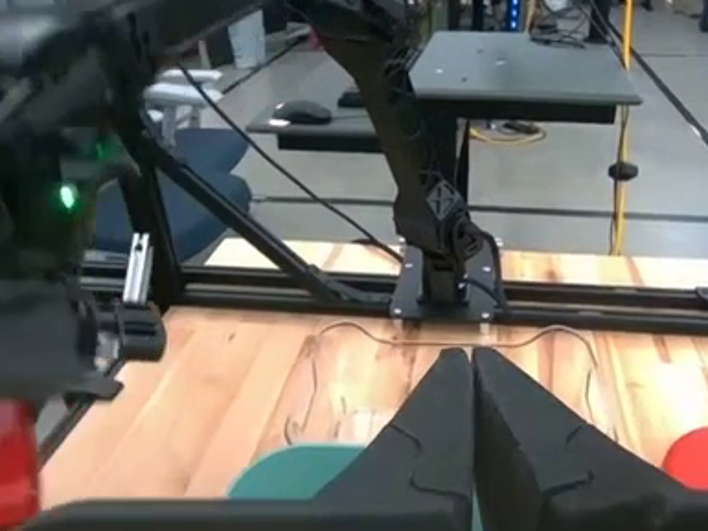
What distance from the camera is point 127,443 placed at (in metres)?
0.62

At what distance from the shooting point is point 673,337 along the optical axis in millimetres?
684

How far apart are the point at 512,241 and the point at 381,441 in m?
2.74

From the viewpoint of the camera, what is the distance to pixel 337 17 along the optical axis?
0.48 m

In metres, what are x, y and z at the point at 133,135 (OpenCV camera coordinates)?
(-0.246, -0.147, 0.698)

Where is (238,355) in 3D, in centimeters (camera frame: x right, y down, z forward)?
(-13.5, 10.7, 72.2)

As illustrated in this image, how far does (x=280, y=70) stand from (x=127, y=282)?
203.64 inches

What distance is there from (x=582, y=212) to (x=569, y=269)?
2277mm

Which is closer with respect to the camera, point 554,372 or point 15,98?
point 15,98

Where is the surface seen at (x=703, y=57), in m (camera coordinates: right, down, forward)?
(3.376, -2.012, 5.416)

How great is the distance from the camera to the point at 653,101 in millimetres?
4452

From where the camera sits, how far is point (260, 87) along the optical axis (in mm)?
5142

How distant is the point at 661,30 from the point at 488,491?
747.5 cm

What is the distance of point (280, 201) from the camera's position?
10.298 ft

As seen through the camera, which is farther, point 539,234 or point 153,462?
point 539,234

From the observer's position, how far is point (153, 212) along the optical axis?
750mm

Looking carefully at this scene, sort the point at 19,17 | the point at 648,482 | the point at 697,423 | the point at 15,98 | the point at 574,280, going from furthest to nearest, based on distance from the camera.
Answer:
the point at 19,17
the point at 574,280
the point at 697,423
the point at 15,98
the point at 648,482

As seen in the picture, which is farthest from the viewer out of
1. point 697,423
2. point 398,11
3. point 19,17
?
point 19,17

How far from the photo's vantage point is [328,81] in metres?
1.51

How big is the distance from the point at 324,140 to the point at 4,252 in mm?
922

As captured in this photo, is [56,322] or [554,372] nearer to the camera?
[56,322]

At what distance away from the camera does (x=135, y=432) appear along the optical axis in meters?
0.63

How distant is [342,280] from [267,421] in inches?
9.70
